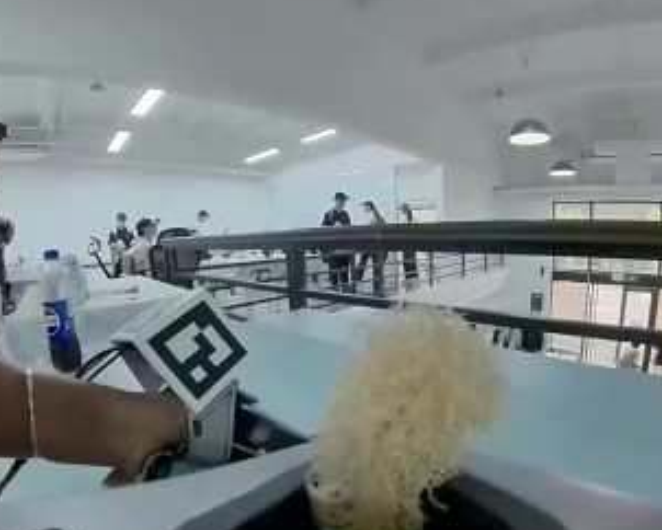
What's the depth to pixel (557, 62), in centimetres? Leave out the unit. 347.9
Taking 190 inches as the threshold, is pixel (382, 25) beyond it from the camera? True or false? false
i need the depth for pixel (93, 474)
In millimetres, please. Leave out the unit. 285
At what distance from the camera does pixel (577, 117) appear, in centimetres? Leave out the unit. 444.9
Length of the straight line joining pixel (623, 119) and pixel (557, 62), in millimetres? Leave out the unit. 1962
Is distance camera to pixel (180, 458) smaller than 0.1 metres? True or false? false
